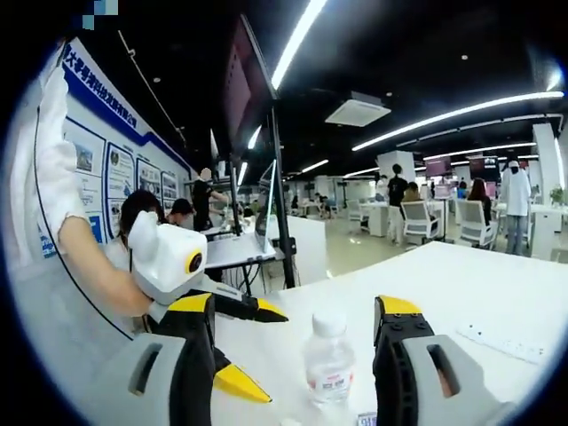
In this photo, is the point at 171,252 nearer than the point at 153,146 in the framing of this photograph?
Yes

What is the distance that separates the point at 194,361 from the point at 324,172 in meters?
5.458

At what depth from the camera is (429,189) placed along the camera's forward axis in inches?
113.06

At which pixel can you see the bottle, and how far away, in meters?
[328,359], 0.147 meters

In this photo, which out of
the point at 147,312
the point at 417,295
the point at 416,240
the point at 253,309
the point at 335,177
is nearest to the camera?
the point at 147,312

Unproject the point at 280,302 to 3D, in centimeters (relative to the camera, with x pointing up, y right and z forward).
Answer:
(-25.2, -3.3, 50.4)

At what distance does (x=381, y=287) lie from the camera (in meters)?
0.502

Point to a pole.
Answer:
(280, 186)

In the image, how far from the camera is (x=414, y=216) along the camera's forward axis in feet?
7.688

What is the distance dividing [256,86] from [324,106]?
122.35 inches

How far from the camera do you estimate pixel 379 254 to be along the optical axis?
2.823m

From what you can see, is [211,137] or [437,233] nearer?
[211,137]

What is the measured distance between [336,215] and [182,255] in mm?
5138

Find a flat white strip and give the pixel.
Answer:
(501, 342)

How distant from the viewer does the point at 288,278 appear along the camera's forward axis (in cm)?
67.0

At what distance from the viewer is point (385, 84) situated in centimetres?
207.2

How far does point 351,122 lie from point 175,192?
12.745 feet

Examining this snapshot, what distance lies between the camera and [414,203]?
2.262 meters

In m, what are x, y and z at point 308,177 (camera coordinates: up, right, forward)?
(1.037, 0.445, 5.117)

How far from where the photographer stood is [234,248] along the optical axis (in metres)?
0.606
